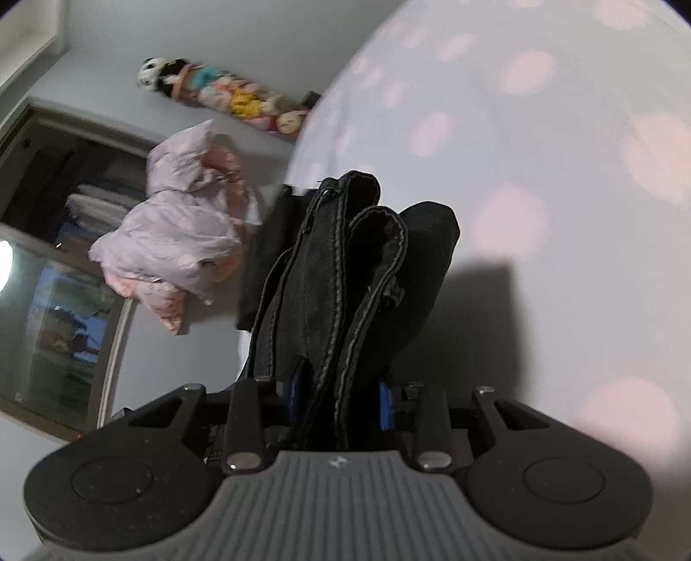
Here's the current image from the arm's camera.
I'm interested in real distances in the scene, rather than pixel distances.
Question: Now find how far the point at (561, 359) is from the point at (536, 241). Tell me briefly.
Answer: Approximately 9cm.

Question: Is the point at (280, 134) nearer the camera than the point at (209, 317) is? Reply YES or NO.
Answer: NO.

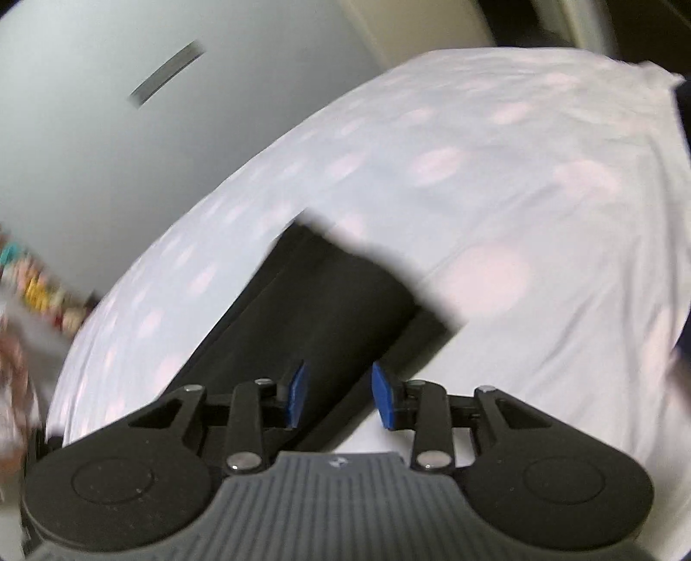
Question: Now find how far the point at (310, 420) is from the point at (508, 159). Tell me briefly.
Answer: Approximately 31cm.

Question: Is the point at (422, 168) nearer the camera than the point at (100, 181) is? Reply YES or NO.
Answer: YES.

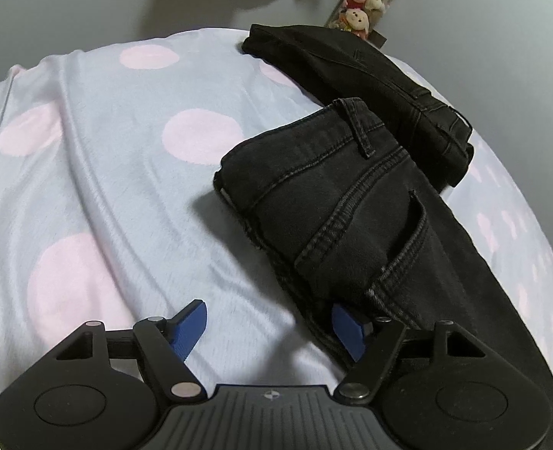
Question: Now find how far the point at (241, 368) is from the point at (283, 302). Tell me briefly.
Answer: Approximately 5cm.

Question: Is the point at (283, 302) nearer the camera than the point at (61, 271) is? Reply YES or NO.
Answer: NO.

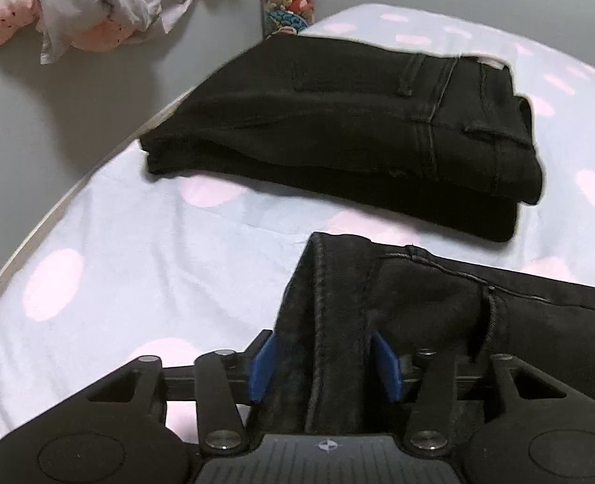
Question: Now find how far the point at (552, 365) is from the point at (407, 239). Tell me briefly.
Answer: Approximately 13cm.

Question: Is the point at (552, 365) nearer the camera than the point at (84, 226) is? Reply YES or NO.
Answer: YES.

